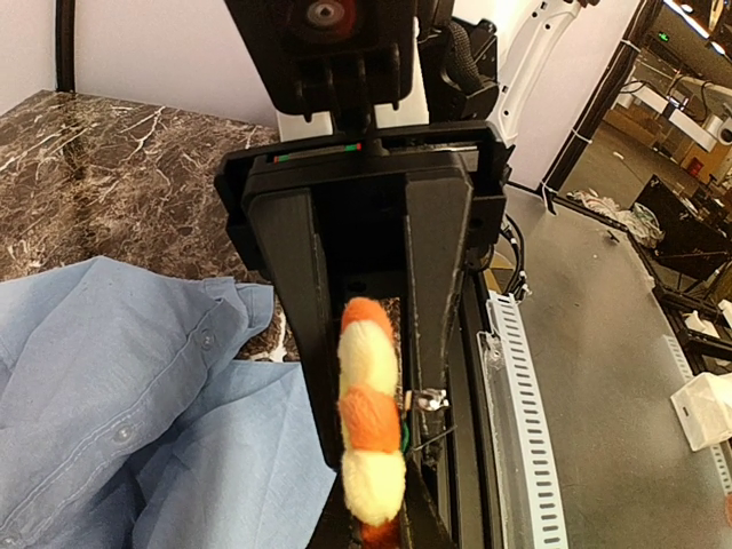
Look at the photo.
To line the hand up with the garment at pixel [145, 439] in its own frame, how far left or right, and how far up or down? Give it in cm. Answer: 11.3 centimeters left, 6.0 centimeters down
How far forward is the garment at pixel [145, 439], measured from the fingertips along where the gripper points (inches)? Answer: roughly 2.2 inches
